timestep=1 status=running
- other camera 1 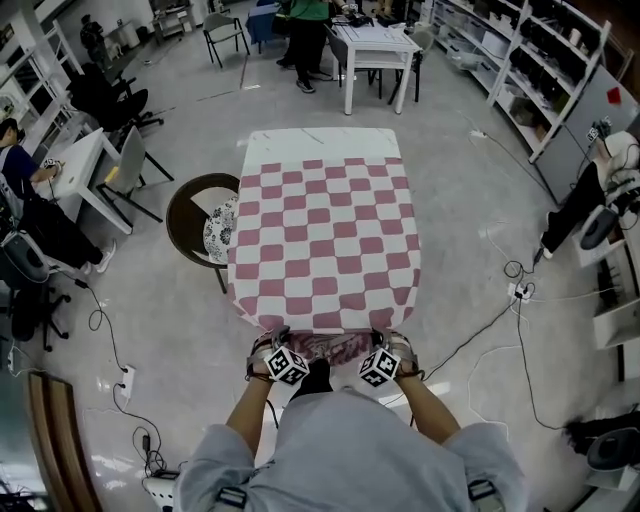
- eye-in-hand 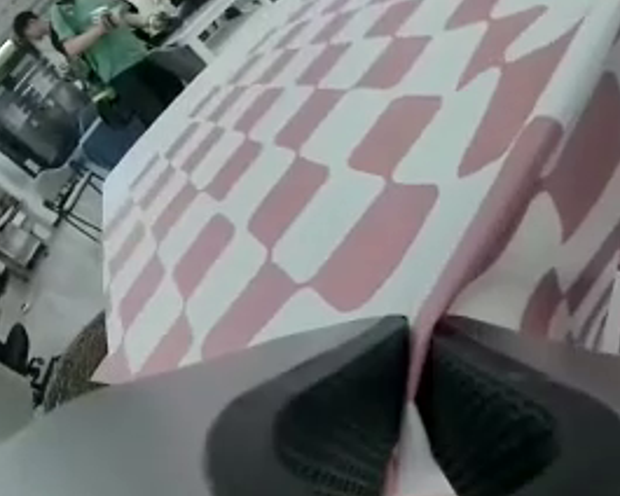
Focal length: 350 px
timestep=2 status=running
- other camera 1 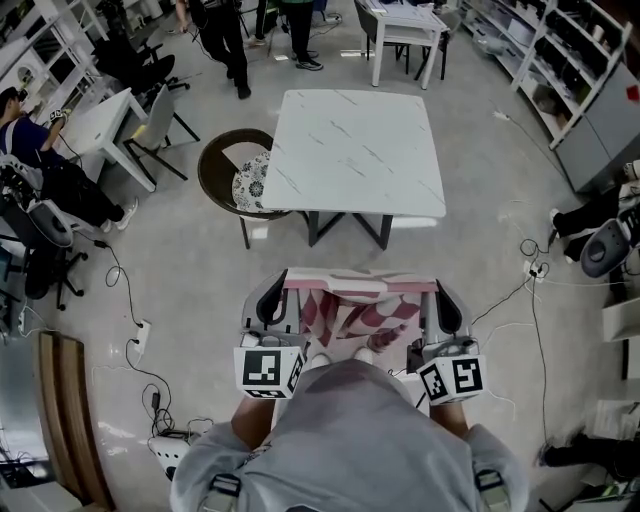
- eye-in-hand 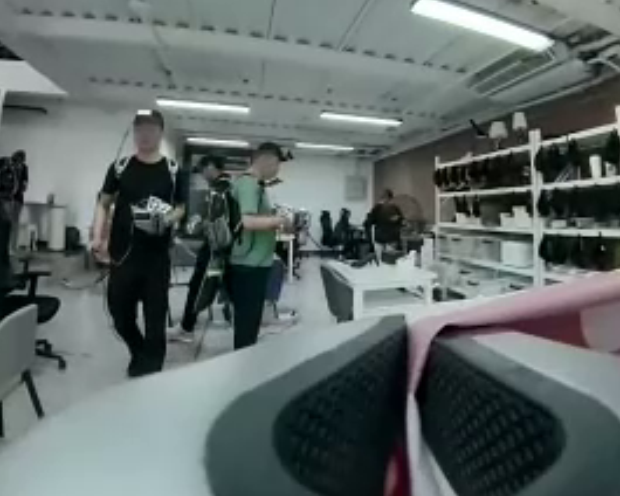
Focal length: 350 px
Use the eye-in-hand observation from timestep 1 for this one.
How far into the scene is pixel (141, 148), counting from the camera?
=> 80.3 cm.
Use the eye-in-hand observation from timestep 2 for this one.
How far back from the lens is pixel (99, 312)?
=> 370.1 cm.
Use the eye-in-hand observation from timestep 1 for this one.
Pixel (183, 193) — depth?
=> 49.5 cm.
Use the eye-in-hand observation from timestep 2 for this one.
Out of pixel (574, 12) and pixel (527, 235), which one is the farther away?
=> Pixel (527, 235).
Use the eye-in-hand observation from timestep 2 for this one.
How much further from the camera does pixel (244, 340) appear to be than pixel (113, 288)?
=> 47.8 cm.
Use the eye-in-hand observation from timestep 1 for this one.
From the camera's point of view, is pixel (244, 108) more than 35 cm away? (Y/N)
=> Y.
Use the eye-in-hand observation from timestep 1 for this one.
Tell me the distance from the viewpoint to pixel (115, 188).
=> 76.3 cm.
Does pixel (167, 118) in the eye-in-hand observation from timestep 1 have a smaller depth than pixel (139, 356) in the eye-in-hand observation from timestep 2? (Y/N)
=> Y.
